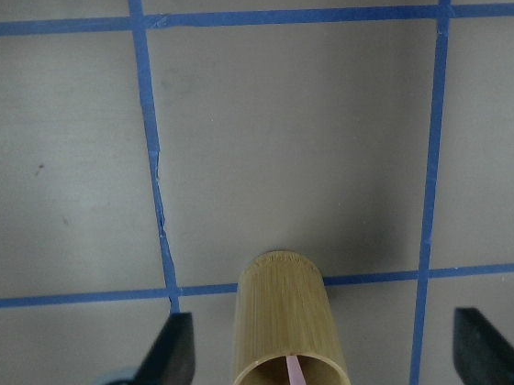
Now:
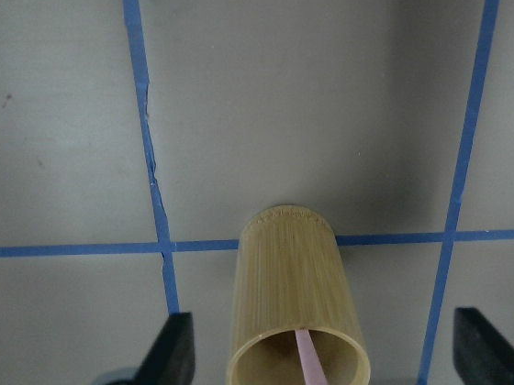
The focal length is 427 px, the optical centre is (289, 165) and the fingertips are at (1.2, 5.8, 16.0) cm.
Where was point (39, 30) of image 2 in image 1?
[69, 112]
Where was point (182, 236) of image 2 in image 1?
[187, 282]
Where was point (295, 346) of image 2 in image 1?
[286, 374]
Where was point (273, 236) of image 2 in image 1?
[267, 278]
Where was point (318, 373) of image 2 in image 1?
out of view
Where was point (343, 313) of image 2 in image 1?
[327, 341]
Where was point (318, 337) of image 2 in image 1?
[308, 366]
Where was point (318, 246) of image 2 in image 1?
[306, 284]
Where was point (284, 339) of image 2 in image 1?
[277, 370]
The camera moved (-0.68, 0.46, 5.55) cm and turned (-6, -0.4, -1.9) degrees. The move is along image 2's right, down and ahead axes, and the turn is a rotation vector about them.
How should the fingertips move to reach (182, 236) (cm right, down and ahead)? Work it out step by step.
Match in image 1: (187, 282)
Lens distortion: small
With the camera's turn undone = (187, 282) rotated by (6, 0.4, 1.9) degrees = (189, 232)
Parallax in x = 189 − 182 = 7 px, too small to triangulate
Depth ≈ 34.6 cm
Right of the camera = (x − centre x) × depth / focal length = (182 − 289) × 34.6 / 427 = -8.7 cm
Down from the camera = (y − centre y) × depth / focal length = (236 − 165) × 34.6 / 427 = 5.8 cm
From the fingertips = (right, down, depth) − fingertips = (-8.7, 5.8, 34.6) − (1.2, 5.8, 16.0) = (-9.9, 0.0, 18.6) cm
Between the fingers? no
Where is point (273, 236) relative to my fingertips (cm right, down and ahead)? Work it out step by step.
Match in image 1: (267, 278)
Lens distortion: small
With the camera's turn undone = (267, 278) rotated by (6, 0.4, 1.9) degrees = (268, 231)
Parallax in x = 268 − 273 = -5 px, too small to triangulate
Depth ≈ 30.4 cm
Right of the camera = (x − centre x) × depth / focal length = (273 − 289) × 30.4 / 427 = -1.1 cm
Down from the camera = (y − centre y) × depth / focal length = (236 − 165) × 30.4 / 427 = 5.1 cm
From the fingertips = (right, down, depth) − fingertips = (-1.1, 5.1, 30.4) − (1.2, 5.8, 16.0) = (-2.3, -0.7, 14.4) cm
Between the fingers? no
